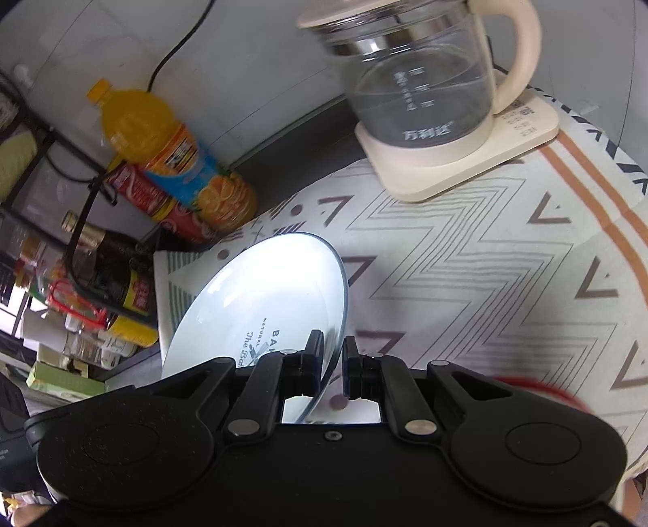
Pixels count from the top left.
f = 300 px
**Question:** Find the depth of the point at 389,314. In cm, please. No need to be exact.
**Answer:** 26 centimeters

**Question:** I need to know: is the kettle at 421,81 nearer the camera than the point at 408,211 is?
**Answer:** Yes

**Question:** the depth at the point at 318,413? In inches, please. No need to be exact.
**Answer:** 10 inches

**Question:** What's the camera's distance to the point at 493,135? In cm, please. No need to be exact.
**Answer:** 25 centimeters

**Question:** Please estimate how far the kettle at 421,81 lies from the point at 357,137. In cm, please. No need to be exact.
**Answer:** 17 centimeters

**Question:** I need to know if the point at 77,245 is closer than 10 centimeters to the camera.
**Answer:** No

